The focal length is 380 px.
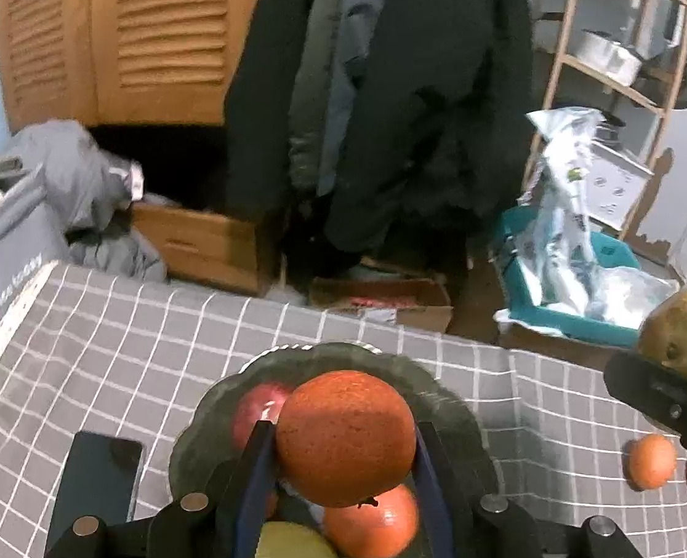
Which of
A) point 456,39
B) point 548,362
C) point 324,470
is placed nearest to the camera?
point 324,470

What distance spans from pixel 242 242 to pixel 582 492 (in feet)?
2.44

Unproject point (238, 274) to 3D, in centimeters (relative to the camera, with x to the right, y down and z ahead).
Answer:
(-24.1, -1.3, 84.8)

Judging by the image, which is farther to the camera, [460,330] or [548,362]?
[460,330]

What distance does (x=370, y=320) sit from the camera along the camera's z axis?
0.39 m

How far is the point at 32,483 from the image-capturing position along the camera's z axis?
0.21 metres

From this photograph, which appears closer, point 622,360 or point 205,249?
point 622,360

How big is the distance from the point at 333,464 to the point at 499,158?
0.57 metres

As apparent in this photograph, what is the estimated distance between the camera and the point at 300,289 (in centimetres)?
91.5

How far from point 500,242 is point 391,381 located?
0.41 meters

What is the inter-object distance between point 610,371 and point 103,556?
6.56 inches

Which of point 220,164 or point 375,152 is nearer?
point 375,152

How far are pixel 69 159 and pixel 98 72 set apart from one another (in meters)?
0.21

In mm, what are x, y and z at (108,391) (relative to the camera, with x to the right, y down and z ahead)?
(-231, 102, 305)

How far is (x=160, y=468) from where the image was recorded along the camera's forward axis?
26.6 centimetres

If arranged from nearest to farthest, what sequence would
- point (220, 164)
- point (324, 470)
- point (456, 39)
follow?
point (324, 470), point (456, 39), point (220, 164)

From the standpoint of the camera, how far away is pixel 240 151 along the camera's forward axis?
0.56 meters

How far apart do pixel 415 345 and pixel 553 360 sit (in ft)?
0.54

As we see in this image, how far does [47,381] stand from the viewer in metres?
0.29

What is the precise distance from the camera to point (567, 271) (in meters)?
0.56

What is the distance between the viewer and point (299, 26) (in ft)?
1.46

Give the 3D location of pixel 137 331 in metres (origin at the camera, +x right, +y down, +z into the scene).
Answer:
(-0.217, 0.049, 0.353)

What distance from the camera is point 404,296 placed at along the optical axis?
0.82 meters
